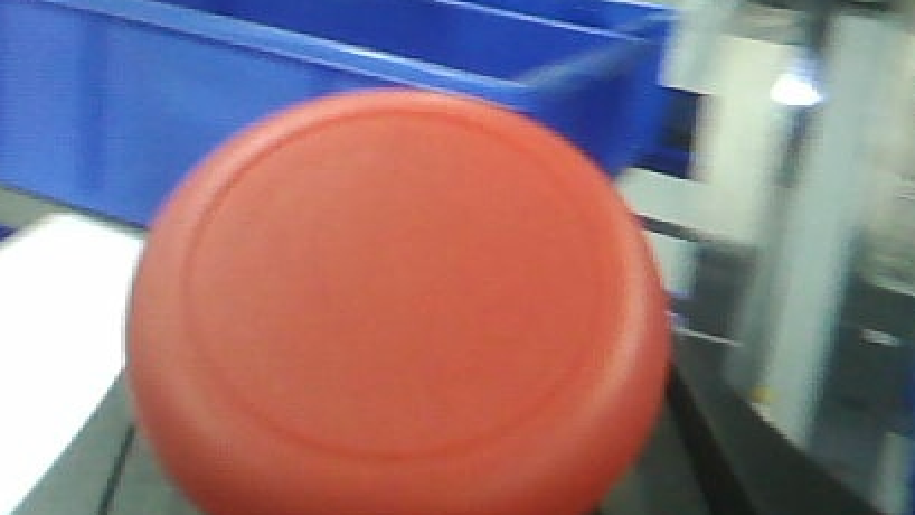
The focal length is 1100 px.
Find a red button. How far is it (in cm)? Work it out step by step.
Pixel: (394, 321)
Edges: (128, 334), (670, 334)
Apparent size = 670 - 128 = 542 px
Real size ~ 3.8 cm
Depth = focal length * real size / apparent size = 1100 * 3.8 / 542 = 7.7 cm
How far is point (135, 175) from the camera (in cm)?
80.5
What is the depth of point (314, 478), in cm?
6.9
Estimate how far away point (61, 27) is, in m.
0.80
